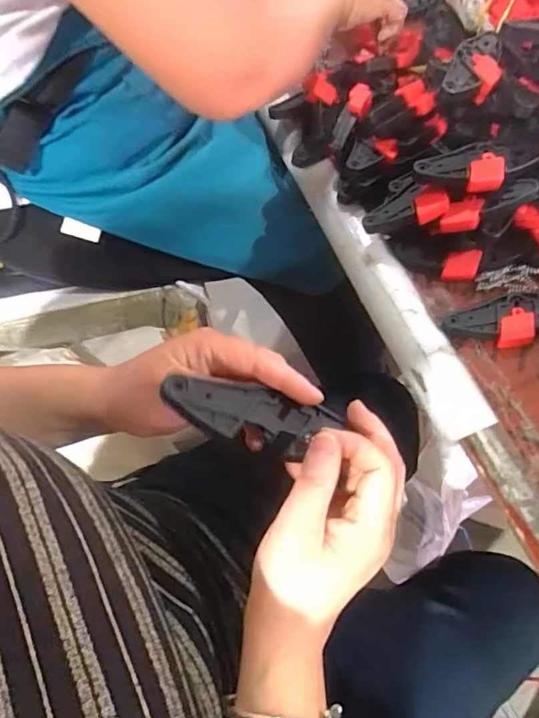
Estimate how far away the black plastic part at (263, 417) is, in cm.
28.8
